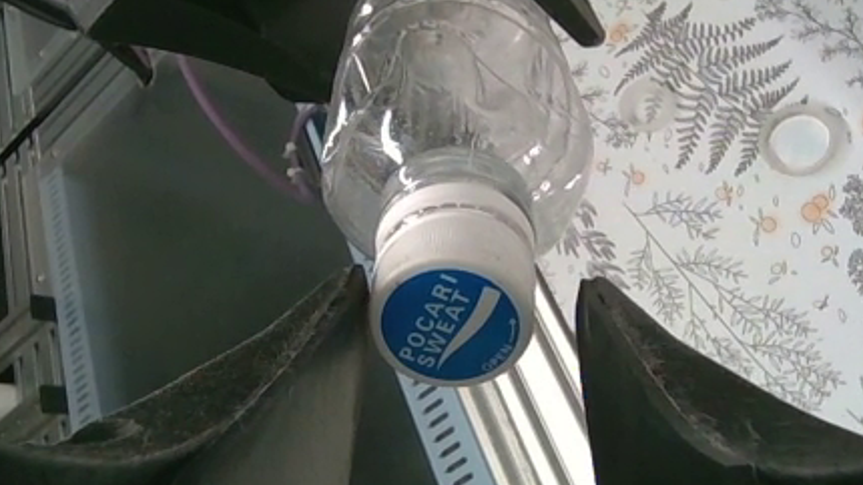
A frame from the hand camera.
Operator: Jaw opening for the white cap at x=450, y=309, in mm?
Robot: approximately 27 millimeters
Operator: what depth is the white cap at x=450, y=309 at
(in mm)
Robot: approximately 132 millimeters
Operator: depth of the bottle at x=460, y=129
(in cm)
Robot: approximately 15.8 centimeters
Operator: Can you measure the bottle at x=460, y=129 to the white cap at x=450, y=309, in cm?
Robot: approximately 4.1 centimeters
